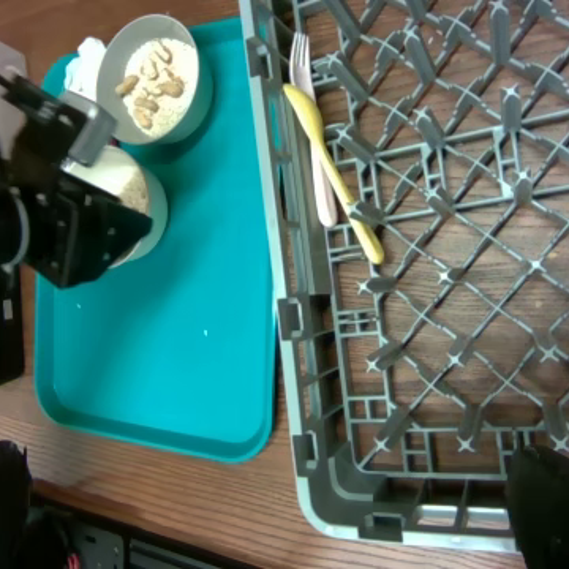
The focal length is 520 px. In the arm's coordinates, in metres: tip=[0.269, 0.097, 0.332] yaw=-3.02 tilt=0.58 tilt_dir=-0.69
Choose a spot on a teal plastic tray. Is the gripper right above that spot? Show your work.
Teal plastic tray: at (154, 346)
Spot straight below the gripper: (447, 320)
Error right in the image ≈ -0.286 m
Error up in the image ≈ -0.040 m
Image right, in the arm's axes = (cos(yaw), sin(yaw)) = (cos(-3.02), sin(-3.02)) = (-0.993, -0.121)
Image up, in the arm's axes = (-sin(yaw), cos(yaw)) = (0.121, -0.993)
Move = error right × image right + error up × image up = -0.286 × (-0.993, -0.121) + (-0.040) × (0.121, -0.993) = (0.279, 0.074) m
New position = tip + move = (0.269, 0.097) + (0.279, 0.074) = (0.548, 0.171) m
Distance to move = √(0.279² + 0.074²) = 0.289 m
Lined up (within 0.02 m)? 0.289 ≥ 0.02, so no
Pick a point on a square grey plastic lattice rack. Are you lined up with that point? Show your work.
Square grey plastic lattice rack: at (470, 350)
Spot straight below the gripper: (447, 320)
Error right in the image ≈ 0.019 m
Error up in the image ≈ -0.015 m
Image right, in the arm's axes = (cos(yaw), sin(yaw)) = (cos(-3.02), sin(-3.02)) = (-0.993, -0.121)
Image up, in the arm's axes = (-sin(yaw), cos(yaw)) = (0.121, -0.993)
Move = error right × image right + error up × image up = 0.019 × (-0.993, -0.121) + (-0.015) × (0.121, -0.993) = (-0.021, 0.013) m
New position = tip + move = (0.269, 0.097) + (-0.021, 0.013) = (0.248, 0.110) m
Distance to move = √((-0.021)² + 0.013²) = 0.025 m
Lined up (within 0.02 m)? 0.025 ≥ 0.02, so no
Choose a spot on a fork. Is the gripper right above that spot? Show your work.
Fork: at (301, 79)
Spot straight below the gripper: (447, 320)
Error right in the image ≈ -0.112 m
Error up in the image ≈ 0.195 m
Image right, in the arm's axes = (cos(yaw), sin(yaw)) = (cos(-3.02), sin(-3.02)) = (-0.993, -0.121)
Image up, in the arm's axes = (-sin(yaw), cos(yaw)) = (0.121, -0.993)
Move = error right × image right + error up × image up = -0.112 × (-0.993, -0.121) + 0.195 × (0.121, -0.993) = (0.135, -0.180) m
New position = tip + move = (0.269, 0.097) + (0.135, -0.180) = (0.404, -0.083) m
Distance to move = √(0.135² + (-0.180)²) = 0.225 m
Lined up (within 0.02 m)? 0.225 ≥ 0.02, so no
